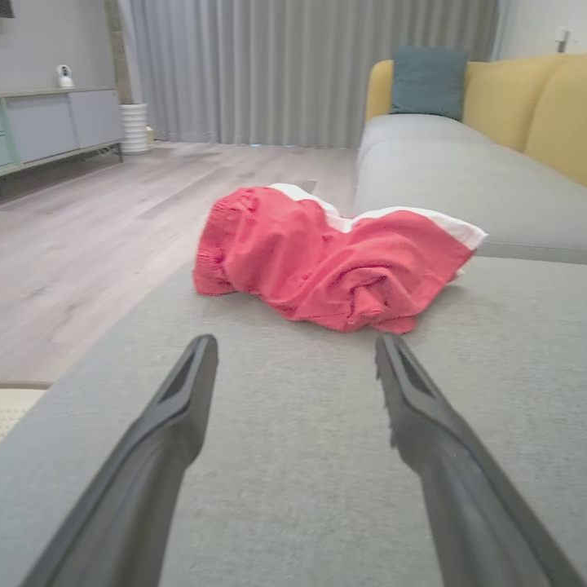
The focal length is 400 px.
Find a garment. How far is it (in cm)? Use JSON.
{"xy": [346, 274], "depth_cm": 32.7}
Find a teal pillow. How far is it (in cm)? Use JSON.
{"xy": [430, 66], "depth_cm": 247.5}
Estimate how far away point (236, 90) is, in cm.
362.7
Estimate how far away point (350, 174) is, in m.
2.649
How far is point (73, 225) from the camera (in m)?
1.744
